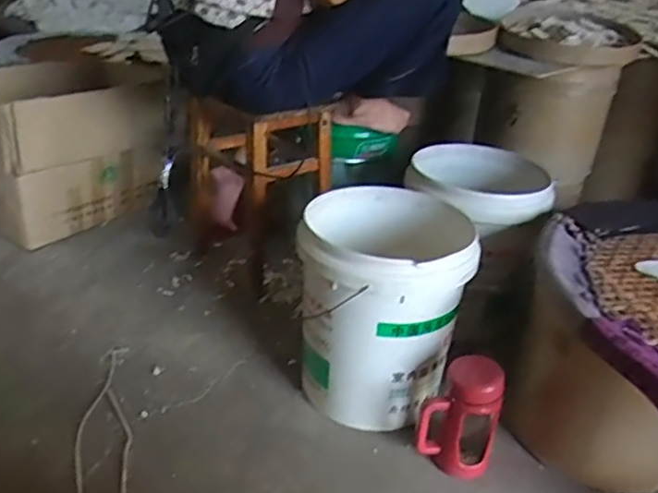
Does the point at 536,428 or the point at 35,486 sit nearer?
the point at 35,486

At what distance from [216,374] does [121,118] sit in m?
0.832

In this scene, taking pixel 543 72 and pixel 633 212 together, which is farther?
pixel 543 72

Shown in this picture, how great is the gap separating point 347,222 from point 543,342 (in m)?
0.393

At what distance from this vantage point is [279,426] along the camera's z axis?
42.43 inches

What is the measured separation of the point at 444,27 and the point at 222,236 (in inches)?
31.16

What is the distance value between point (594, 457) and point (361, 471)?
1.307 feet

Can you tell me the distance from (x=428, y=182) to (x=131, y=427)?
0.709 m

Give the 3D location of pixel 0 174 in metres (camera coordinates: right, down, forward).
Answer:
(-0.797, -0.174, 1.502)

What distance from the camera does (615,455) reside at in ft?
3.371

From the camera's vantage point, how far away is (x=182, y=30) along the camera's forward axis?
1199 mm

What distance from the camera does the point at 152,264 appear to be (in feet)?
5.030

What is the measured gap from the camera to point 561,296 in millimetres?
902

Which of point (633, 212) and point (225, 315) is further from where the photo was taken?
point (225, 315)

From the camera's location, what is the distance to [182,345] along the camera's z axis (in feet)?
4.144

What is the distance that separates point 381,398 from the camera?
1.043 metres

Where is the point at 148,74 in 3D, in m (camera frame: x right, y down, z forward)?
(-0.536, -0.511, 1.843)

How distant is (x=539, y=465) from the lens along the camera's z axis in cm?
102.3

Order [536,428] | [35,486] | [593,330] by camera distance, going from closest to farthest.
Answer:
[593,330] → [35,486] → [536,428]

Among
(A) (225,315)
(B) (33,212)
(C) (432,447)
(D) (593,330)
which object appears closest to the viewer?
(D) (593,330)

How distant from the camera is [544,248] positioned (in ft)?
3.352

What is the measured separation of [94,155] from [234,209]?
0.398 meters

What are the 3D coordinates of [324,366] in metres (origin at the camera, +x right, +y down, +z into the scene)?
(-0.008, 0.208, 1.091)
